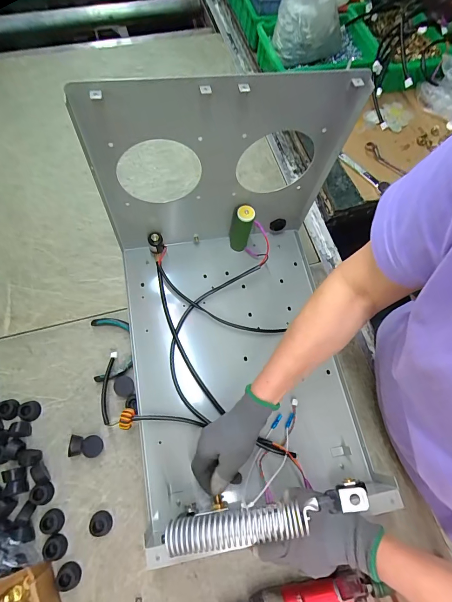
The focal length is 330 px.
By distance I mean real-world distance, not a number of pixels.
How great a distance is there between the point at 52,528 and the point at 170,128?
0.54 m

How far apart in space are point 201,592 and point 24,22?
4.343 feet

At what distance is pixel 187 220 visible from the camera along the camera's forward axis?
0.55 metres

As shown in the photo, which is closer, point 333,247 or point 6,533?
point 6,533

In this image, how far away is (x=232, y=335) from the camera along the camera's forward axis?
1.770ft

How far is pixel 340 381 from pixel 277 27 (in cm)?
72.2

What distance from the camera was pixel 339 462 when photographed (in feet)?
1.57

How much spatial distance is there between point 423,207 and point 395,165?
519 millimetres

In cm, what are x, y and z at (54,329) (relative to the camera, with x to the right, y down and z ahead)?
(-29.3, 5.0, 55.0)

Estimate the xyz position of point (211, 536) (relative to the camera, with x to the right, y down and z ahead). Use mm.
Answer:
(-15, 238, 320)

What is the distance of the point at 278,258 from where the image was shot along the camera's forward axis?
1.994 feet

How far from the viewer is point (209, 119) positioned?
374mm

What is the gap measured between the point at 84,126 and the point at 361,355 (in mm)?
528

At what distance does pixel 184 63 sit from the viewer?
84.1 cm

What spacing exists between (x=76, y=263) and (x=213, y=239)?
0.26 m

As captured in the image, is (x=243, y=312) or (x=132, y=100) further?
(x=243, y=312)

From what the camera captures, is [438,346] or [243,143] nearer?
[438,346]

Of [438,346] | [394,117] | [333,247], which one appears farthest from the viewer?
[394,117]

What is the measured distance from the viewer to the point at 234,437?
40.7 centimetres

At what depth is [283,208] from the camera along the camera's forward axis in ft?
1.86

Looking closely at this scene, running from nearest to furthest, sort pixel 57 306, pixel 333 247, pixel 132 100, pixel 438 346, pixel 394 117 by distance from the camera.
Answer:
1. pixel 438 346
2. pixel 132 100
3. pixel 57 306
4. pixel 333 247
5. pixel 394 117

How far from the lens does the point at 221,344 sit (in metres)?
0.54

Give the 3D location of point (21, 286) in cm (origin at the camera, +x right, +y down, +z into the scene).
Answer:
(-36.4, -2.5, 57.4)
